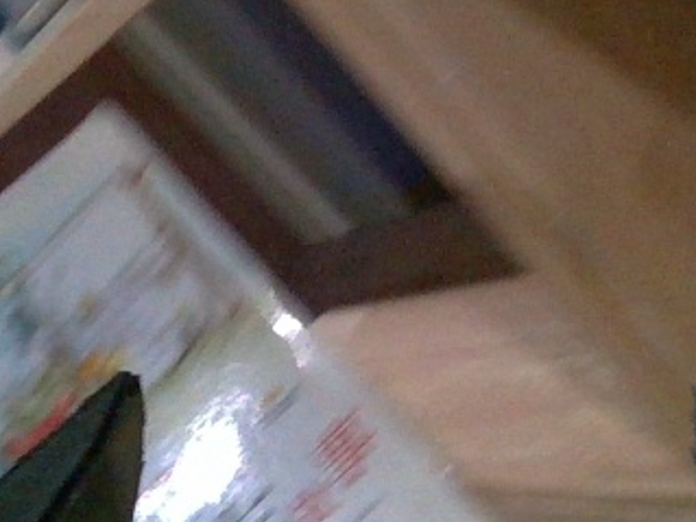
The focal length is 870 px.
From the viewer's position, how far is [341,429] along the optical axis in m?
0.18

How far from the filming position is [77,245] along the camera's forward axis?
0.21m

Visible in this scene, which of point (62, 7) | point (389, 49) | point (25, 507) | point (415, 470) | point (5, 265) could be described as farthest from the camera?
point (62, 7)

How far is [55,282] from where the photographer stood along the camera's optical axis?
214 mm

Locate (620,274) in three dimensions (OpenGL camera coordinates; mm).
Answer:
(102, -5, -326)

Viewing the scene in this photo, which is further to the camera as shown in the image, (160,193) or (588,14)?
(588,14)

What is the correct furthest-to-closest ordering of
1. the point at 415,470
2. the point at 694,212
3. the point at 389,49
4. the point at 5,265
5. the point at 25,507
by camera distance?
the point at 694,212 → the point at 389,49 → the point at 5,265 → the point at 415,470 → the point at 25,507

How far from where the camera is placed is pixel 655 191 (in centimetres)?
34.7

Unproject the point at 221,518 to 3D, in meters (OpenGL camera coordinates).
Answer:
(-0.027, -0.055, -0.188)

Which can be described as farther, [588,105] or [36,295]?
[588,105]

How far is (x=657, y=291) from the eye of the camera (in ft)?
1.10

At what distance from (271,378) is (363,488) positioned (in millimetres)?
30

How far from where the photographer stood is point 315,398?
188 millimetres

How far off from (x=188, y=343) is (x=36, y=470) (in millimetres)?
118

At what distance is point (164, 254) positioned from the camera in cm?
20.3

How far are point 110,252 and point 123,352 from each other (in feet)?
0.08

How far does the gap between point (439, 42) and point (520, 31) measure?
0.137ft

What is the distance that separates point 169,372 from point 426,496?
64 mm

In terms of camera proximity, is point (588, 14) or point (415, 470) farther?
point (588, 14)

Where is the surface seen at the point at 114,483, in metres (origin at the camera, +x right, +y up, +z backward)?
(-0.025, -0.024, -0.094)

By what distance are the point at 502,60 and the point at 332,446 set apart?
0.18 metres

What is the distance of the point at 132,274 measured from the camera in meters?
0.21

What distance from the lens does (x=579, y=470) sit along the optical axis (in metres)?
0.47
